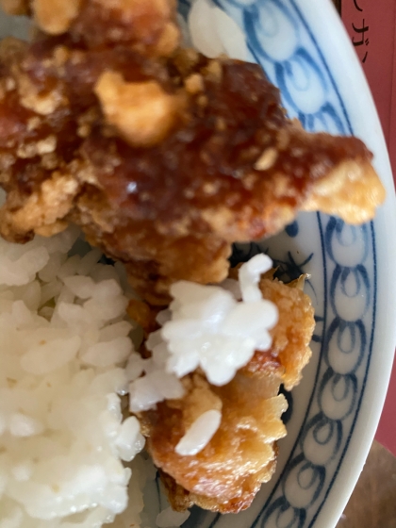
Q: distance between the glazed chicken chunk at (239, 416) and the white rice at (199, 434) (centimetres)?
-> 0.7 cm
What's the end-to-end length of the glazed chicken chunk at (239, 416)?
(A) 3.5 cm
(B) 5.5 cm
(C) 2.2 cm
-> (A) 3.5 cm
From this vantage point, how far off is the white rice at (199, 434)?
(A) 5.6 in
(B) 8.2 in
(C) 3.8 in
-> (C) 3.8 in
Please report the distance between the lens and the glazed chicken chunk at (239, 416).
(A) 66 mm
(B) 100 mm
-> (B) 100 mm
